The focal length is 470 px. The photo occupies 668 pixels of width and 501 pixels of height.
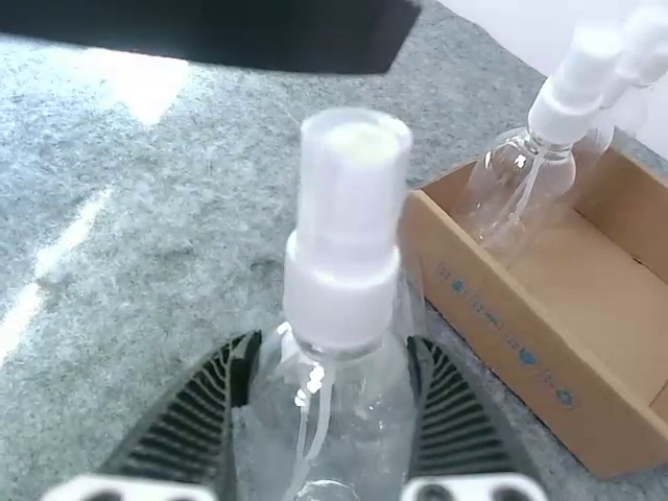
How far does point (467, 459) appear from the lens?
0.276ft

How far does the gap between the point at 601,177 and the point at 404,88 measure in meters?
0.173

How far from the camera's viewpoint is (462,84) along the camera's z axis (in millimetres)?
430

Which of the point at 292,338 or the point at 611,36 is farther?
the point at 611,36

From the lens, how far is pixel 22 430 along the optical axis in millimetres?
193

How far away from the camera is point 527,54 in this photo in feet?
1.570

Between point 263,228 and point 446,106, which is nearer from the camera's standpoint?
point 263,228

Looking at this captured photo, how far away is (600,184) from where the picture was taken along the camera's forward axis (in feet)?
1.072

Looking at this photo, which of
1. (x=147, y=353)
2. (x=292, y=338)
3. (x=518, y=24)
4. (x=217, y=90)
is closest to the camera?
(x=292, y=338)

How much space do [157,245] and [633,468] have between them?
253mm

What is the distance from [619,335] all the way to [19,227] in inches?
13.65

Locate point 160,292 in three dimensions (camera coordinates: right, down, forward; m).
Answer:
(-0.093, 0.021, 0.240)

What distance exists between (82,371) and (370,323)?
0.168 meters

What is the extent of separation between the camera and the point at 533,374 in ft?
0.760

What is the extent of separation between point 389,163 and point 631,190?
0.983 ft

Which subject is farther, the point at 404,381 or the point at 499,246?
the point at 499,246

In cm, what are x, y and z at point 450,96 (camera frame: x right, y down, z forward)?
(9.3, -13.6, 41.3)

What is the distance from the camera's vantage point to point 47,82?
12.01 inches

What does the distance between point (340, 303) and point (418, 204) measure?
15.5 cm

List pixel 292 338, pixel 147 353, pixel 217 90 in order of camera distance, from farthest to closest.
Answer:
pixel 217 90, pixel 147 353, pixel 292 338

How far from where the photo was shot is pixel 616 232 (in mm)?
334

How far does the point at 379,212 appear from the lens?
0.279 ft

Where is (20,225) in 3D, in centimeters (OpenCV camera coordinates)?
(-16.7, -1.3, 24.4)
